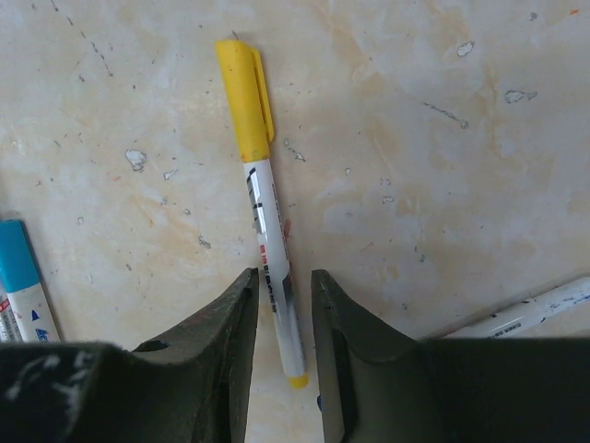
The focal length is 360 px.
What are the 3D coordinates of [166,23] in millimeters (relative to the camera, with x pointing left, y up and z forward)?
(47, 73, 131)

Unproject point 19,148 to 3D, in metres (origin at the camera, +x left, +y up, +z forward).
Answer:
(0.115, 0.032, 0.149)

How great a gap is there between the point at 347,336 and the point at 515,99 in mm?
107

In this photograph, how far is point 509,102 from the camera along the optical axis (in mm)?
127

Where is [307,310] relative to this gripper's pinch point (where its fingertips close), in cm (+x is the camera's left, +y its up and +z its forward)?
(-0.9, -1.7, 0.8)

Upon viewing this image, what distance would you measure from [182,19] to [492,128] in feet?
0.391

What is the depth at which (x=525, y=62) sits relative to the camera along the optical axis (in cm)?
12.3

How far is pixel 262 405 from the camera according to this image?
17.3cm

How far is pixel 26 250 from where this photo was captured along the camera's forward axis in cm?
15.8

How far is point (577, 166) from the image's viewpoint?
131mm

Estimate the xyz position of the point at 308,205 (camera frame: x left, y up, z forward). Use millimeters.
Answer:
(-5, 8, 144)

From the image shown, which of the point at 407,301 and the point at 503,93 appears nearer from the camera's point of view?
the point at 503,93

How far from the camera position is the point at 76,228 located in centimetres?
15.7

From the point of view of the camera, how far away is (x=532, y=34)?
4.75 inches

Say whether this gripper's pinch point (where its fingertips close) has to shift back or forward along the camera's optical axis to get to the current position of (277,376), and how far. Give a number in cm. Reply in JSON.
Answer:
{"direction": "forward", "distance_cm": 1.9}

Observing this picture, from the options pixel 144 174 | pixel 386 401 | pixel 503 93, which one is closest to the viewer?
pixel 386 401

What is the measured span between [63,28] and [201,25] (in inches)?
2.12

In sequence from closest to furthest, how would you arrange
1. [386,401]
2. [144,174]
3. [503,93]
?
[386,401]
[503,93]
[144,174]

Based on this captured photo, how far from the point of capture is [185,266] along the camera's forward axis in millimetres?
157

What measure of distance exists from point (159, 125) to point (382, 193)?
91 millimetres

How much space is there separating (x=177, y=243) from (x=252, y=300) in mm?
54

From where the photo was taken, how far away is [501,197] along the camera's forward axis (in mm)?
136

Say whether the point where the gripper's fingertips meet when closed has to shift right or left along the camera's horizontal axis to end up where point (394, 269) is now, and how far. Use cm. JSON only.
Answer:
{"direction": "right", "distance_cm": 4.4}

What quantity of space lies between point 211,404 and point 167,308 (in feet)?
0.367

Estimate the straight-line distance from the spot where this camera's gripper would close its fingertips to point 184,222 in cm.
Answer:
4.7

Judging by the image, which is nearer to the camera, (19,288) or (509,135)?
(509,135)
